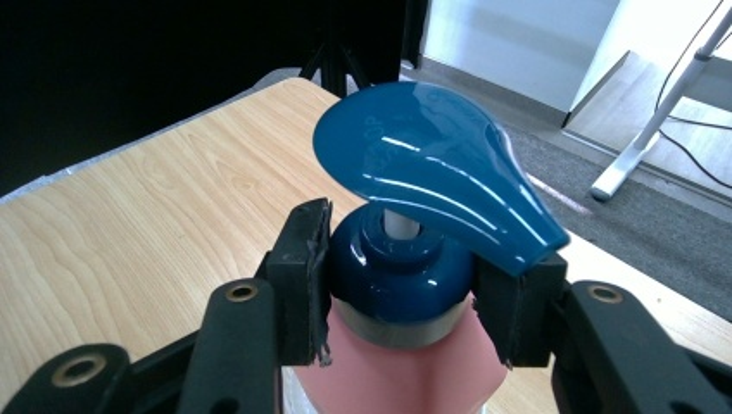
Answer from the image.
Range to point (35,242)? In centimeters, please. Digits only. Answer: 37.6
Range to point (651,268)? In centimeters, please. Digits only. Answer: 111.0
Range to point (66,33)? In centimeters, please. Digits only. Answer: 83.2
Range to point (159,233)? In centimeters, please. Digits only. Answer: 38.4
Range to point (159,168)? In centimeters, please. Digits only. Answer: 45.2
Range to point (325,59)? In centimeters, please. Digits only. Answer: 143.0
